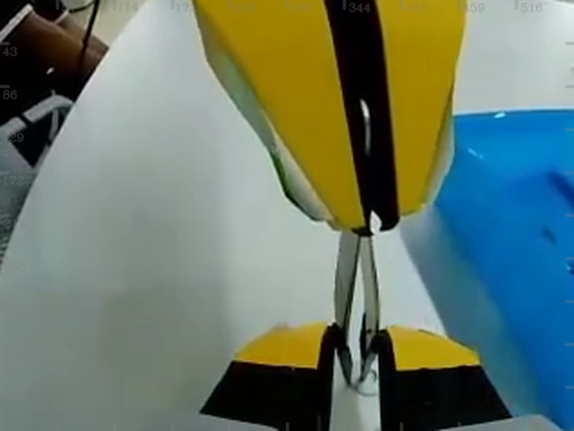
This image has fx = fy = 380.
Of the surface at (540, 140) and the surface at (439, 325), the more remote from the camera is the surface at (540, 140).
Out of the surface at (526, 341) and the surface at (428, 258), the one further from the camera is the surface at (428, 258).
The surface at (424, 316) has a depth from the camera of 161 millimeters.
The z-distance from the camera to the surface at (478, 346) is 147 millimeters.
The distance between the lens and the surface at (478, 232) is 165 millimeters.
